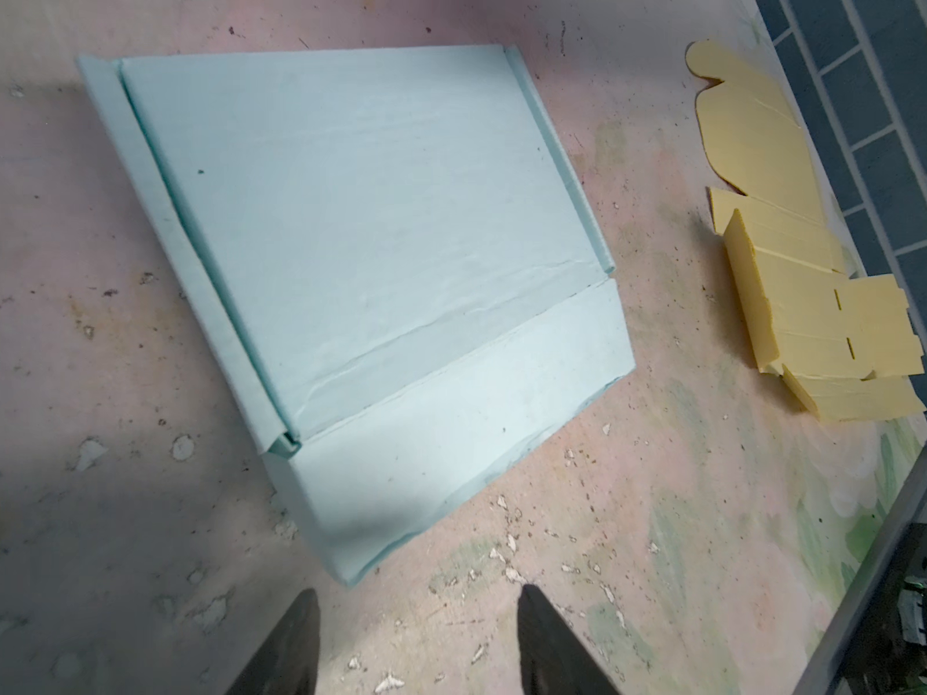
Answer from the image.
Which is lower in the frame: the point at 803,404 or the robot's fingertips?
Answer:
the robot's fingertips
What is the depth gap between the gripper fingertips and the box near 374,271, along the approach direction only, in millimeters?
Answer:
59
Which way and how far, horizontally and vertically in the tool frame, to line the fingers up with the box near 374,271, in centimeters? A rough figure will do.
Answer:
left: 1, up: 6
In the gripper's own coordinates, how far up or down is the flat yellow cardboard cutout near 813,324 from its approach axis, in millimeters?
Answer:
down: 24
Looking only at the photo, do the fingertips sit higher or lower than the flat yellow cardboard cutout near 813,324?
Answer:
lower
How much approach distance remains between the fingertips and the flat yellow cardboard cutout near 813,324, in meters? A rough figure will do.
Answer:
0.26
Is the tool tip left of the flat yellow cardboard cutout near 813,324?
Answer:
yes
